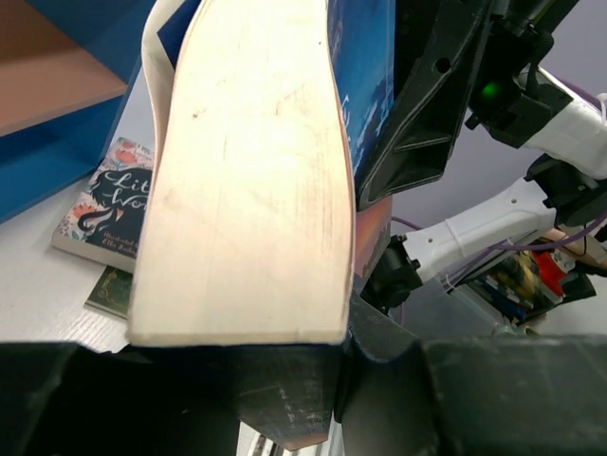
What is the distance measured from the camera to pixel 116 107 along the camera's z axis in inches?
16.47

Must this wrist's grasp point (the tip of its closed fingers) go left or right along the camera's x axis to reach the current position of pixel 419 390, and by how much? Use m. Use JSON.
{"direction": "right", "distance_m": 0.018}

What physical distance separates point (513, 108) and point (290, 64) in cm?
28.8

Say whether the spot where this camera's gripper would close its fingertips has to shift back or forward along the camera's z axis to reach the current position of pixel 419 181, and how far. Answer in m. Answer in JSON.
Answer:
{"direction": "forward", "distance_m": 0.062}

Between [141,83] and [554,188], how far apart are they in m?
0.67

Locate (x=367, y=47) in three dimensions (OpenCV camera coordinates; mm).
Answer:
(23, -69, 136)

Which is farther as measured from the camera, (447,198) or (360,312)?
(447,198)

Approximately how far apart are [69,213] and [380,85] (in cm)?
37.7

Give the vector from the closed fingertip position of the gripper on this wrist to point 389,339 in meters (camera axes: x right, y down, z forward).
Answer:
(0.023, 0.005, -0.074)

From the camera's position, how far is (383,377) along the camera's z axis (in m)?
0.05

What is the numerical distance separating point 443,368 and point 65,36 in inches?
19.37

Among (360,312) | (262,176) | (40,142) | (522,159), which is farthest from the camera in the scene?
(522,159)

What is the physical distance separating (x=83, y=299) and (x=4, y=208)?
12.2 cm

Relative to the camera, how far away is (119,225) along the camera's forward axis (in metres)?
0.42

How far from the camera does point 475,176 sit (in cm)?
76.5

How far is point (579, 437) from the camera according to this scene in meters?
0.03

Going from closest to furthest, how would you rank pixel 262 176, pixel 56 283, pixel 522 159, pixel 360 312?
pixel 262 176 < pixel 360 312 < pixel 56 283 < pixel 522 159

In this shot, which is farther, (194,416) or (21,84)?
(21,84)

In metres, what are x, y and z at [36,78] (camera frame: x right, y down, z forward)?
(-0.241, -0.138, 0.328)

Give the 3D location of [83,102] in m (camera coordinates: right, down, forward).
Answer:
(-0.212, -0.125, 0.350)

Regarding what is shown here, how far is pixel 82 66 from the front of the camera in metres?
0.38

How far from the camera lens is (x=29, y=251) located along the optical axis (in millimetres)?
374

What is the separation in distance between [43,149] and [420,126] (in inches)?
17.61

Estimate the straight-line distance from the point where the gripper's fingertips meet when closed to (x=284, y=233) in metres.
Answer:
0.09

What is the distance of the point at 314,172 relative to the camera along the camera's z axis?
2.44 inches

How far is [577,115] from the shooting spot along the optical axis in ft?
1.12

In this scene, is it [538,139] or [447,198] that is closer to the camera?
[538,139]
